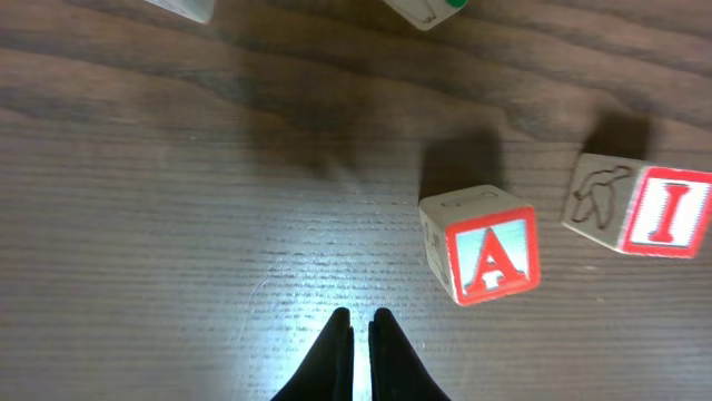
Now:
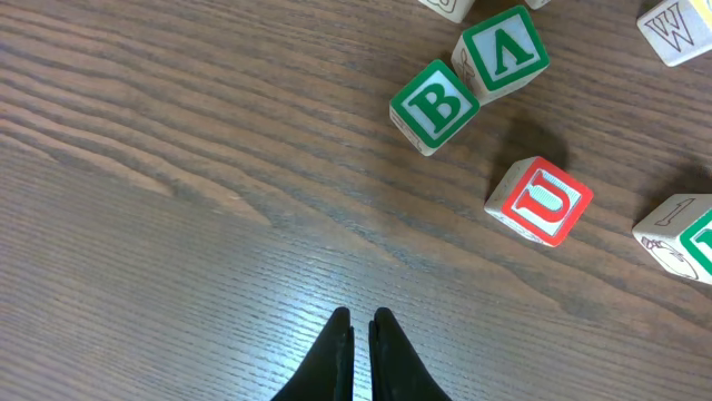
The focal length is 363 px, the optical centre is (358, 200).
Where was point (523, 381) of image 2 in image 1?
[267, 240]
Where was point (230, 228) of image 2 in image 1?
out of view
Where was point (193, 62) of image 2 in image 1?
out of view
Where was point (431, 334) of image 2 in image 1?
[114, 213]
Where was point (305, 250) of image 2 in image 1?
out of view
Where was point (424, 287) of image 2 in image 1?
[73, 146]
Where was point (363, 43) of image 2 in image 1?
out of view
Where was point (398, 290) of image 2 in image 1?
[33, 159]
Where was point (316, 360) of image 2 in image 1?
on the gripper
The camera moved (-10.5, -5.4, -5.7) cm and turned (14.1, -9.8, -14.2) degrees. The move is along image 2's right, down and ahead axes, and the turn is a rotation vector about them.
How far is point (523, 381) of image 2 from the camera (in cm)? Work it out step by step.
Match in image 1: (267, 240)
Lens distortion: small
With the camera's turn undone = (267, 240) rotated by (-14.1, 9.8, 14.2) degrees = (309, 314)
Disparity in x = 309 - 523 = -214 px
Pixels from centre = 309 - 358 = -49 px
Depth = (focal length * move right - pixels from centre * move ahead) / disparity = (363 * (-10.5) - (-49) * (-5.7)) / (-214) = (-3811.5 - 279.3) / (-214) = -4090.8 / (-214) = 19.1 cm
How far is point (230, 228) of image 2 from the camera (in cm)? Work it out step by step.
Match in image 1: out of view, so can't triangulate
Depth ~ 20.2 cm
